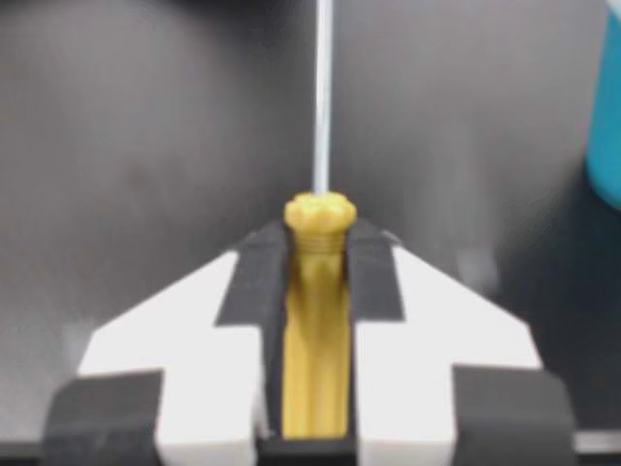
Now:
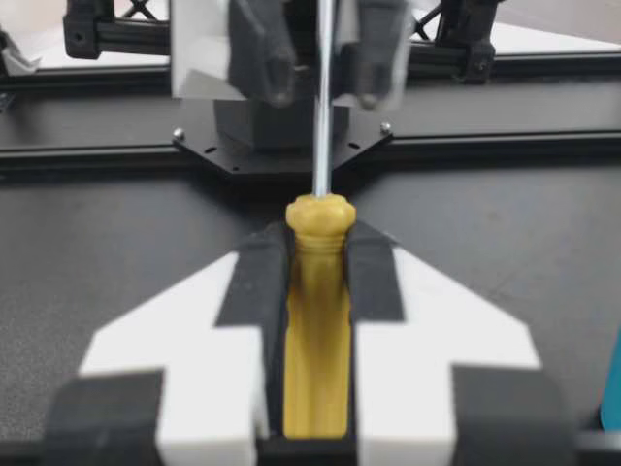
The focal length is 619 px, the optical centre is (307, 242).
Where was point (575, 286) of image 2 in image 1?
[560, 43]
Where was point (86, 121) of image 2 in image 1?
out of view
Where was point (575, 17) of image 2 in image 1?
out of view
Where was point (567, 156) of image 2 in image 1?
out of view
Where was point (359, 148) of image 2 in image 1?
out of view
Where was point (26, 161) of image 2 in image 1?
out of view
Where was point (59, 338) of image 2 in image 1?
[34, 186]
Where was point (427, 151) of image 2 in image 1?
out of view
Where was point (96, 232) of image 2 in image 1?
[49, 74]
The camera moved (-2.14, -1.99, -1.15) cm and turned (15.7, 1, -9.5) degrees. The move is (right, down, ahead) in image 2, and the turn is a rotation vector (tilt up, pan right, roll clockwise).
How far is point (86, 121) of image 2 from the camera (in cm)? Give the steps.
Same point in image 1: out of view, so can't triangulate
Depth ≈ 64.2 cm
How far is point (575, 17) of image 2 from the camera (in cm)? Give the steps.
Same point in image 1: out of view, so can't triangulate
Depth ≈ 74.6 cm
